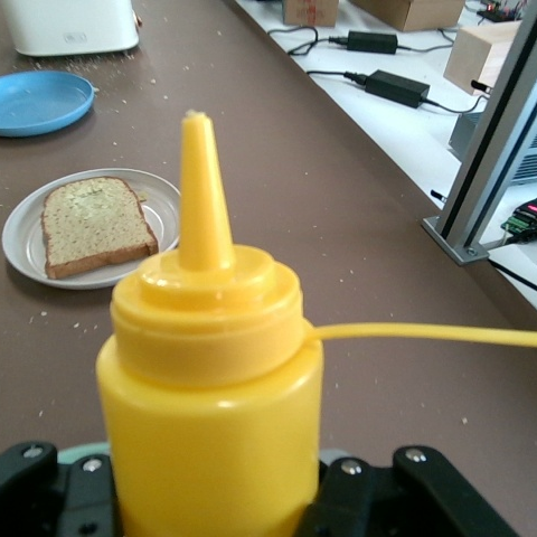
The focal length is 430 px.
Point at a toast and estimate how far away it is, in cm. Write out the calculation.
Pixel: (95, 226)
Edge pixels: (44, 235), (142, 211)
Apparent size = sqrt((142 - 44)**2 + (235 - 211)**2) = 101 px
Physical size ~ 10.7 cm
Depth = focal length * physical size / apparent size = 430 * 10.7 / 101 = 45.6 cm
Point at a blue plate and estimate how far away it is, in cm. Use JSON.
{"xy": [30, 103], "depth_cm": 69.4}
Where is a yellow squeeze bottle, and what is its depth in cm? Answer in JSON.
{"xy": [209, 366], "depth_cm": 7.6}
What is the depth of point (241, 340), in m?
0.076
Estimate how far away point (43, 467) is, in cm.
9.8
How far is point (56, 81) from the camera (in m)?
0.734
